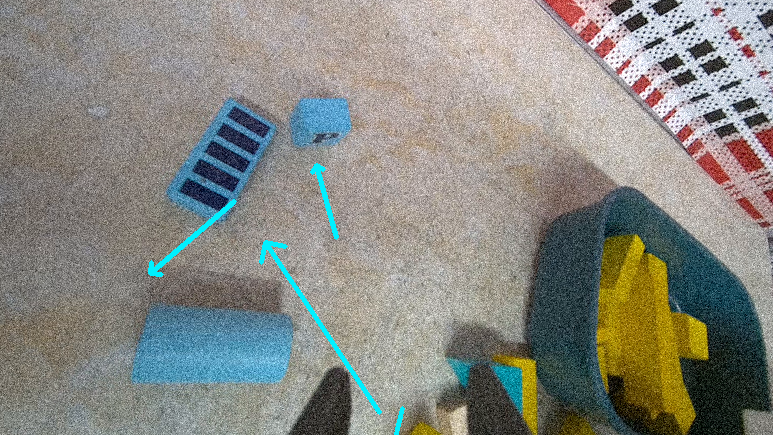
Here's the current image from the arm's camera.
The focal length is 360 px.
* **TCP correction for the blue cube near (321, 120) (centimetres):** left: 5, up: 2
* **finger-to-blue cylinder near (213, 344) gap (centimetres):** 10
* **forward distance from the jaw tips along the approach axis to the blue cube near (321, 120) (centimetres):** 14
